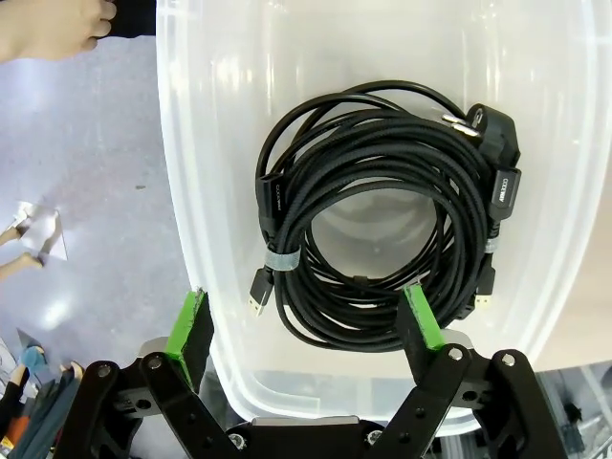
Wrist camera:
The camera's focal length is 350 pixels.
depth at the bin @ (x=207, y=144)	6.9 inches.
closest to lens, the surface at (x=134, y=262) or the surface at (x=98, y=94)	The surface at (x=98, y=94).
the surface at (x=159, y=360) distance from viewpoint	3.9 inches.
the surface at (x=64, y=209) camera depth	55.9 inches.
the surface at (x=261, y=87) z distance from camera	8.8 inches.
camera range to the surface at (x=343, y=300)	10.2 inches.
the surface at (x=231, y=25) observed depth	7.0 inches.
